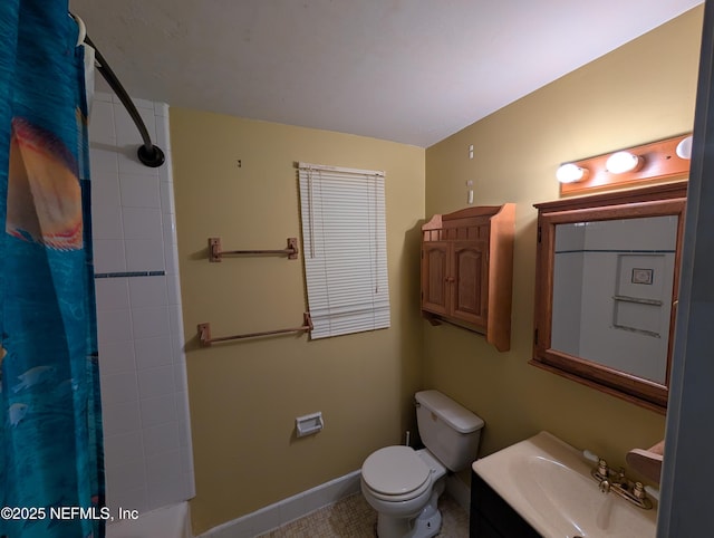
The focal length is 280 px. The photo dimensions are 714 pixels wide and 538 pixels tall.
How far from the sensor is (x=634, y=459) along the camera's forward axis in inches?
24.5

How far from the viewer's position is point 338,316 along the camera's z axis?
1822 millimetres

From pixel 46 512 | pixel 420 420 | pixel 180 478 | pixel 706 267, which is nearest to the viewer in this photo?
pixel 706 267

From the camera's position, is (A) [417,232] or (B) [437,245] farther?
(A) [417,232]

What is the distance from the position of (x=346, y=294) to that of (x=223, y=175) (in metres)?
0.98

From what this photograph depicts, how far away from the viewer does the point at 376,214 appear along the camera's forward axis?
1885 mm

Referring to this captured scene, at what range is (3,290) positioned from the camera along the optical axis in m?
0.35

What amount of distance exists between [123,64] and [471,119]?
164 cm

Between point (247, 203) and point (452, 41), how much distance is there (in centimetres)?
119

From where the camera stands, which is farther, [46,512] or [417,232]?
[417,232]

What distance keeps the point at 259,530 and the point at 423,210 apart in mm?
2286

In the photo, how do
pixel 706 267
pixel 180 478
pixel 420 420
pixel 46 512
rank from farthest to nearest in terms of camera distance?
pixel 420 420
pixel 180 478
pixel 46 512
pixel 706 267

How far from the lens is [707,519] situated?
294 millimetres

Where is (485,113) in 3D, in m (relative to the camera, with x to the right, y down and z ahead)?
(0.70, -0.84, 1.52)

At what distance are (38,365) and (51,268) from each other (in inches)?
5.8

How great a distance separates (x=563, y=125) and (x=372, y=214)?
3.49 ft

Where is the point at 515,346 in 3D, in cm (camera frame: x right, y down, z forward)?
(82, 40, 144)

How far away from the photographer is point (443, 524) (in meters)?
1.70

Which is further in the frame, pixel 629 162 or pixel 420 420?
pixel 420 420

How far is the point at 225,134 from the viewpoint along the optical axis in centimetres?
150

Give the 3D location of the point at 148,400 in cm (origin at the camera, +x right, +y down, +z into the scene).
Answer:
(-104, 65, 140)

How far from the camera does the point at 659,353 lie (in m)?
0.91

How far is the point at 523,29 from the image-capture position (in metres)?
0.95
